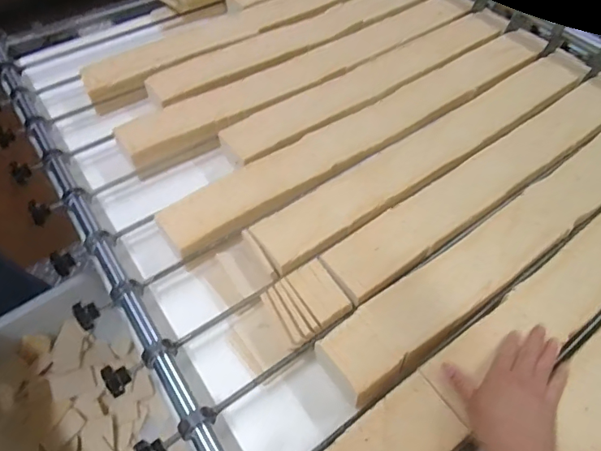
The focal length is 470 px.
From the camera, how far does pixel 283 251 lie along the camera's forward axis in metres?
0.59

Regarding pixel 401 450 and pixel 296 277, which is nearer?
pixel 401 450

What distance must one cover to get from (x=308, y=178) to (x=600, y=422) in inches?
17.22

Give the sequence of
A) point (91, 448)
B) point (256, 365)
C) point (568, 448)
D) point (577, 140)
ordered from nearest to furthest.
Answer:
point (568, 448)
point (256, 365)
point (577, 140)
point (91, 448)

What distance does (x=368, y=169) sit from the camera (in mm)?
678

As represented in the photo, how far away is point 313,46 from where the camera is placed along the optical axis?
34.52 inches

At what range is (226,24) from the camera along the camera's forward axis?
911mm

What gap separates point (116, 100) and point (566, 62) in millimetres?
789

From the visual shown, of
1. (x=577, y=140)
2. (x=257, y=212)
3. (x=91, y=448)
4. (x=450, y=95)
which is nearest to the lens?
(x=257, y=212)

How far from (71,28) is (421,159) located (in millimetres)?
815

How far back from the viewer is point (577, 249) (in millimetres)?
585

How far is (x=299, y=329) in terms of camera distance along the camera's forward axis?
1.724 ft

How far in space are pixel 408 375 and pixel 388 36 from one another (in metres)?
0.64

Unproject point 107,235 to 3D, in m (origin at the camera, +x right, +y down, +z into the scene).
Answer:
(-0.258, 0.014, 0.627)

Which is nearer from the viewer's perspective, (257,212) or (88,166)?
(257,212)

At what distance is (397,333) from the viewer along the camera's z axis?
1.715 ft

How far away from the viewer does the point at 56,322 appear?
100.8 cm

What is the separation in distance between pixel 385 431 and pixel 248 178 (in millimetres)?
376

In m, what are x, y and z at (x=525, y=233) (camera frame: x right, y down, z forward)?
(0.286, 0.010, 0.596)

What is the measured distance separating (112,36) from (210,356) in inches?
29.75

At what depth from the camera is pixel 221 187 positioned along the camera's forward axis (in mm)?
661

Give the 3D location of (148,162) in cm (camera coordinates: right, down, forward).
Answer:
(-23.1, -9.6, 71.2)

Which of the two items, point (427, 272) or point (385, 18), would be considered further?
point (385, 18)
